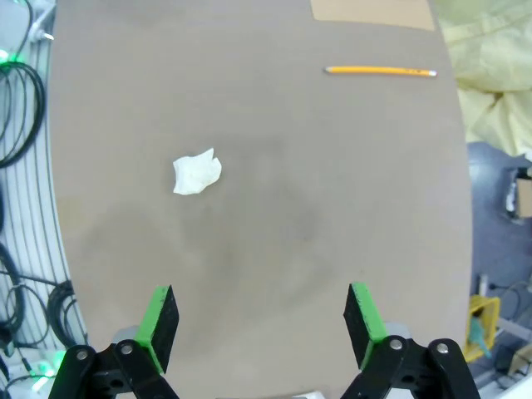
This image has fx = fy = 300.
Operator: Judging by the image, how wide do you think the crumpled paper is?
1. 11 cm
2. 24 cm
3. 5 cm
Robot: 3.
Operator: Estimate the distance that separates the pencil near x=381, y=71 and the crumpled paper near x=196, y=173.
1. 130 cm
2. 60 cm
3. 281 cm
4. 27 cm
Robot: 4.
